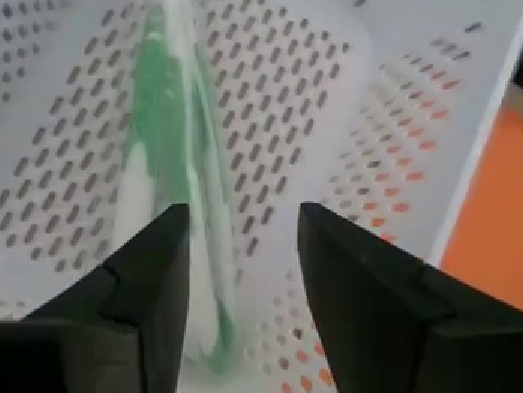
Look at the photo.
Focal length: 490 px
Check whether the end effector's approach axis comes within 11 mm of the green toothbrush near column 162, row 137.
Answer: No
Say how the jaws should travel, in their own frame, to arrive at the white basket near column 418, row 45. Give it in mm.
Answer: 76 to the right / 23 up / 92 forward
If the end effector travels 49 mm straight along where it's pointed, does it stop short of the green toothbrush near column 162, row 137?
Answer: Yes
